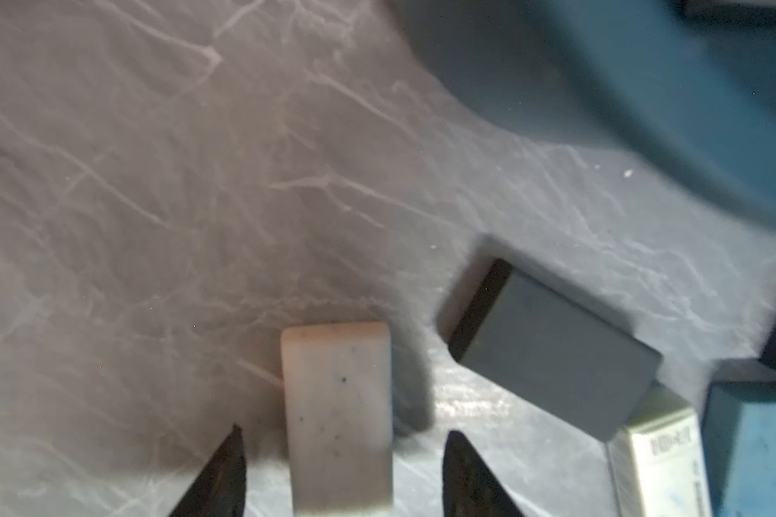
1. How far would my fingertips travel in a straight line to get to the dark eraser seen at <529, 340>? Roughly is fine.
The fingertips are 5 cm from the dark eraser seen at <529, 340>.
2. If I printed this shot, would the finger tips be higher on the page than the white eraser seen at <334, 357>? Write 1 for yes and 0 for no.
0.
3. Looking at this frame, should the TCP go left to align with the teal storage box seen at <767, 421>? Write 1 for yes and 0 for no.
0
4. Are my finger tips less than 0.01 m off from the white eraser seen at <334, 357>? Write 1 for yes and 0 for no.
0
